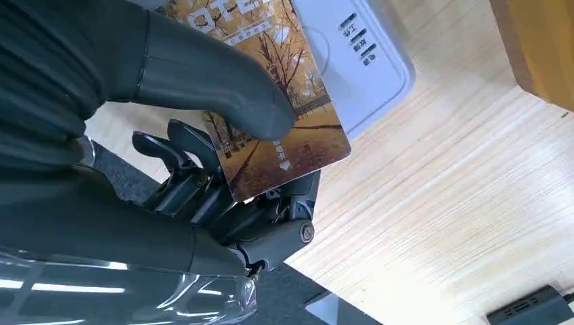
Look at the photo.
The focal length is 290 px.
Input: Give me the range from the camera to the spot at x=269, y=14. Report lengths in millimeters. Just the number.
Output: 120
